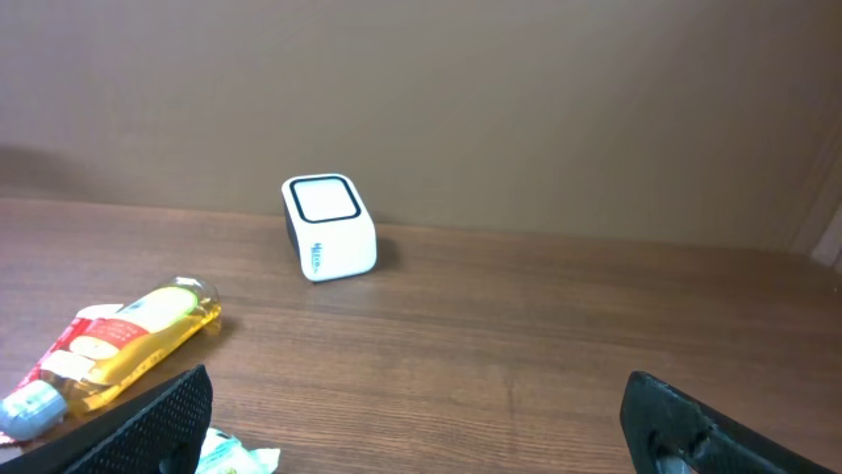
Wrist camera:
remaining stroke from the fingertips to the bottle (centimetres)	17
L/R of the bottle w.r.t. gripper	left
